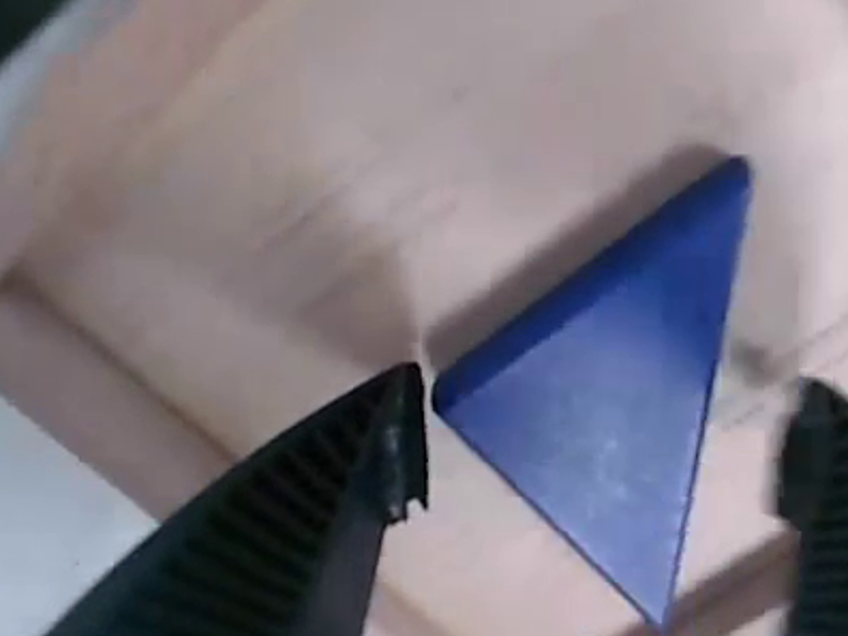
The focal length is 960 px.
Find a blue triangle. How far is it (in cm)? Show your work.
Pixel: (617, 410)
Opposite edges: (473, 349), (712, 397)
Span in the image = √((712 − 473)² + (397 − 349)²) = 244 px
True span ≈ 2.9 cm
Depth = focal length × true span ÷ span in the image = 960 × 2.9 ÷ 244 = 11.4 cm
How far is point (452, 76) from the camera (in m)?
0.104
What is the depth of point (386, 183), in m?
0.110
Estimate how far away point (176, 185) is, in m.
0.111
